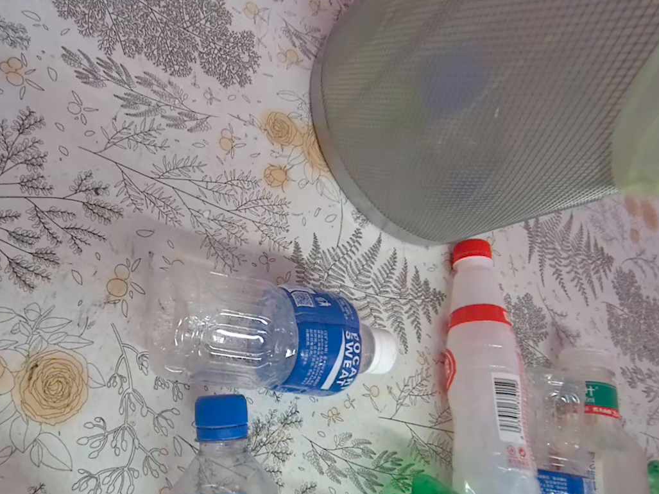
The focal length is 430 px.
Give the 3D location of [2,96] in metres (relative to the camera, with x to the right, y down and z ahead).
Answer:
(-0.201, -0.087, 0.237)

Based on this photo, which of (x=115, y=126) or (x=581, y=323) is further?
(x=581, y=323)

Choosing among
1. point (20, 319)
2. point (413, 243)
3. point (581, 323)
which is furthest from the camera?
point (581, 323)

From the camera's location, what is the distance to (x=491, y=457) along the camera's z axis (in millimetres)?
323

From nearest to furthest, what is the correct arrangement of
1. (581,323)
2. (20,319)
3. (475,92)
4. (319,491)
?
(20,319) < (475,92) < (319,491) < (581,323)

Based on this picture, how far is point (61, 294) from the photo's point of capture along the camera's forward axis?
22.9 centimetres

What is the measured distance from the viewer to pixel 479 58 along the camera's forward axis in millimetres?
262

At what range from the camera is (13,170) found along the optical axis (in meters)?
0.230

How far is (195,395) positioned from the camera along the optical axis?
26.1 cm

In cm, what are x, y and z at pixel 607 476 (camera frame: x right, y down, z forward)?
(21.8, 17.5, 38.7)

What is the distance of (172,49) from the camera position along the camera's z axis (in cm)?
31.6

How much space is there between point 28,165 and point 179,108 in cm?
11.1

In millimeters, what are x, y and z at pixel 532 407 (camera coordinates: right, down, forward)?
(161, 126, 386)

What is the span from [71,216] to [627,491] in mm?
467

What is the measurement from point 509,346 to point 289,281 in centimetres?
17.6

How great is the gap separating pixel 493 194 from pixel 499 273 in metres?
0.174

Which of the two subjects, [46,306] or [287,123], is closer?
[46,306]

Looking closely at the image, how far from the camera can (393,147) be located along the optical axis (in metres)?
0.318

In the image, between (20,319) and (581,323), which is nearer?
(20,319)

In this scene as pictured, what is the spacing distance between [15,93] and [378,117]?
236mm

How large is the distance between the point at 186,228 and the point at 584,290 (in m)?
0.455

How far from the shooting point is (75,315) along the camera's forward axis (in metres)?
0.231

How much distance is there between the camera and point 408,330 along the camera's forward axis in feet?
1.249
